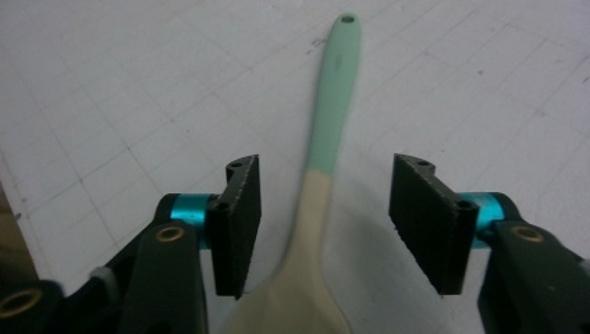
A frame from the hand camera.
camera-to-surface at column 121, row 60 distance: 6.9in
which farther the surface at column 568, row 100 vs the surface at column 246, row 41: the surface at column 246, row 41
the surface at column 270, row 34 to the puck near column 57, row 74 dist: puck not visible
